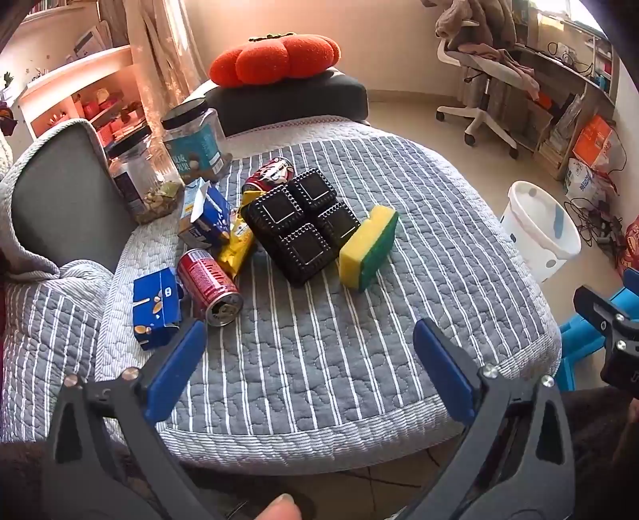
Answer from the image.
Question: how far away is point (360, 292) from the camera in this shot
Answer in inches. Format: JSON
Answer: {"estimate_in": 10.7}

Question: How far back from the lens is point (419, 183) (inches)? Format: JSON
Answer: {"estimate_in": 15.3}

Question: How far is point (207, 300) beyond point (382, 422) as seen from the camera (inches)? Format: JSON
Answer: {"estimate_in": 1.8}

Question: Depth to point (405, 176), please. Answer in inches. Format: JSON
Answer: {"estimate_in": 16.0}

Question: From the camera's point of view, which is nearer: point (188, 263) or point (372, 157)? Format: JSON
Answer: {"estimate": "point (188, 263)"}

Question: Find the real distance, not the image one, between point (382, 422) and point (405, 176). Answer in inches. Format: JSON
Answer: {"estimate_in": 15.2}

